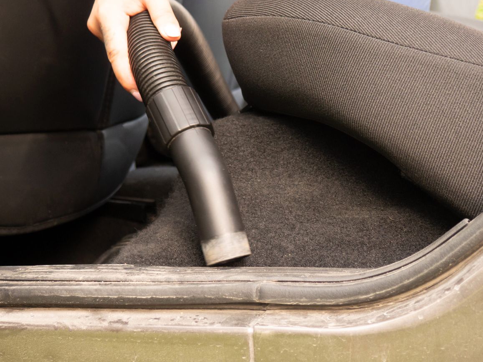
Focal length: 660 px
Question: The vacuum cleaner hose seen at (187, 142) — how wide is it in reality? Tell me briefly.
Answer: Something like 4.8 centimetres.

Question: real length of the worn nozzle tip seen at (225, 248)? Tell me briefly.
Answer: About 4.7 centimetres.

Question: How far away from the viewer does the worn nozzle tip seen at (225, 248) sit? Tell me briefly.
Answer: The worn nozzle tip seen at (225, 248) sits about 66.4 centimetres away.

